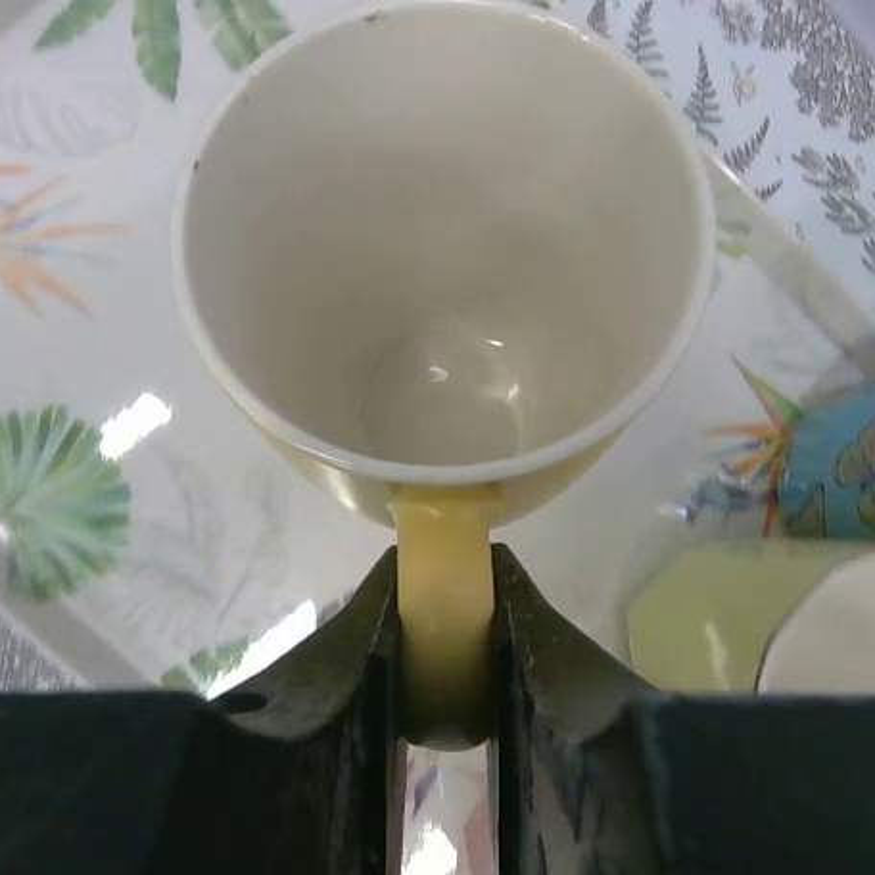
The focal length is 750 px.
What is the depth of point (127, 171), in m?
0.280
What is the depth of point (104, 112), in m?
0.280
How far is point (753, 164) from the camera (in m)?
0.320
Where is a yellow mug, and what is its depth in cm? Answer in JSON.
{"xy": [442, 215], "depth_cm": 15.8}
